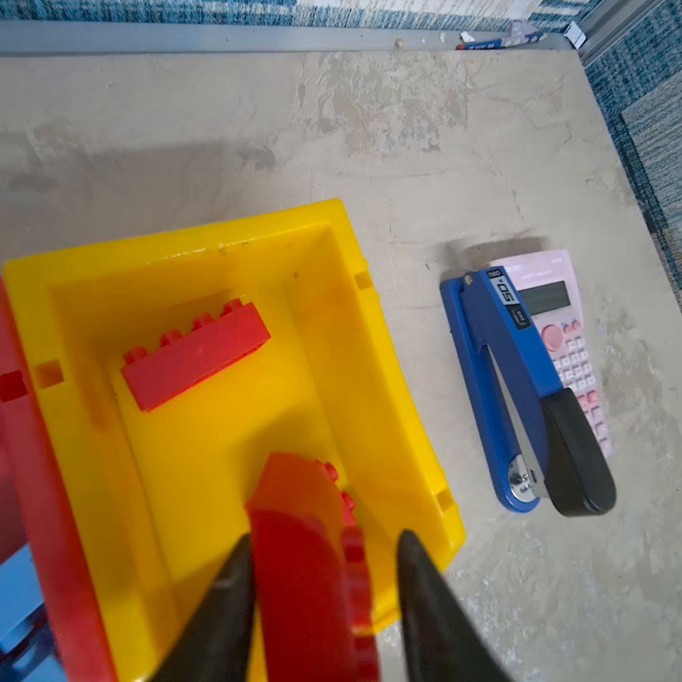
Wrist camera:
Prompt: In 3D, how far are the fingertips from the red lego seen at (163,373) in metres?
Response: approximately 0.103 m

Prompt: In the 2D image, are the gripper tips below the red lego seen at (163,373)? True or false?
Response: true

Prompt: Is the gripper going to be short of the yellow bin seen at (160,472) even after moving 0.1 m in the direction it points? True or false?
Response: false

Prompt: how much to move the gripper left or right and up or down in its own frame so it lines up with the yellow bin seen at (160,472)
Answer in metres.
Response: left by 0.077 m, down by 0.050 m

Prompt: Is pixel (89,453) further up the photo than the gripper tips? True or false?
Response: true

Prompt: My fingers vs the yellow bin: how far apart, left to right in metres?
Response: left by 0.077 m

